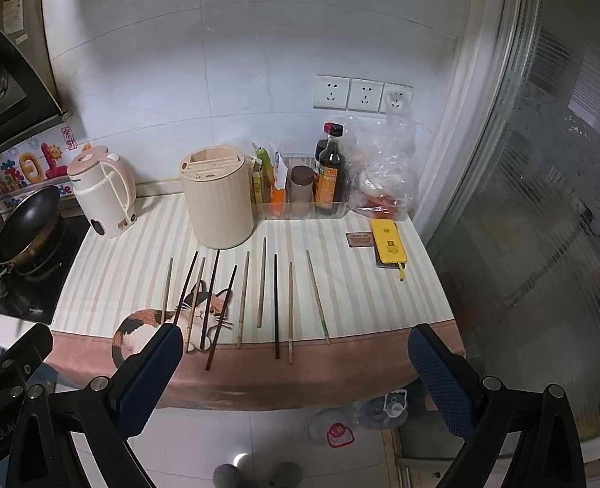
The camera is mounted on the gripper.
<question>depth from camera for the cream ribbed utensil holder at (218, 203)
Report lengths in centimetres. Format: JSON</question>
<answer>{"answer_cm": 49.4}</answer>
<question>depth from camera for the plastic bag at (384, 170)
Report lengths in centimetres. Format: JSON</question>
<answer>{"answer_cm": 58.2}</answer>
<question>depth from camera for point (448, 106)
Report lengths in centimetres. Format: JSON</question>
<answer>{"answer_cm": 49.4}</answer>
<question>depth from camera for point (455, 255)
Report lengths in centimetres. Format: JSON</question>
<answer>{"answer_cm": 66.0}</answer>
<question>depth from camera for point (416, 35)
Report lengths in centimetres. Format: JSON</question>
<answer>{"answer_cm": 43.3}</answer>
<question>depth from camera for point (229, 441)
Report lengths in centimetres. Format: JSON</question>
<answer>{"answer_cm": 84.9}</answer>
